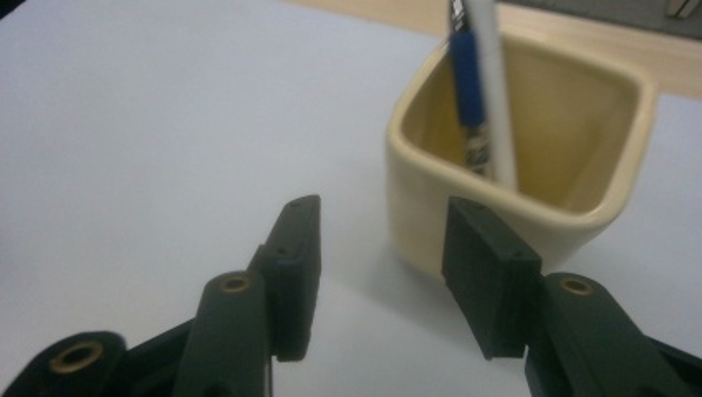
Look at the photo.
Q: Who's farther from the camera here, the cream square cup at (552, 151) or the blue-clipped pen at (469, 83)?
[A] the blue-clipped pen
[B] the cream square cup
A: [B]
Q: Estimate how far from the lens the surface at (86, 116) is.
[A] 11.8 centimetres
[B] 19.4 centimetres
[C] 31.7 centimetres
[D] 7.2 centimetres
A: [C]
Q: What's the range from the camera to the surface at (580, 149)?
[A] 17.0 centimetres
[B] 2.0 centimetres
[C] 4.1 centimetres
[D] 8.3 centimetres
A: [A]
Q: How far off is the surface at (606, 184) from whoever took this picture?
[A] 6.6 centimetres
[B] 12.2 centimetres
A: [B]
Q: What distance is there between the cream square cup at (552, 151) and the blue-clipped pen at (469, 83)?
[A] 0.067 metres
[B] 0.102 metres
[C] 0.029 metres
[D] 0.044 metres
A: [A]
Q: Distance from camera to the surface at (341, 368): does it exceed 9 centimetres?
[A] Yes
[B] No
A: [A]
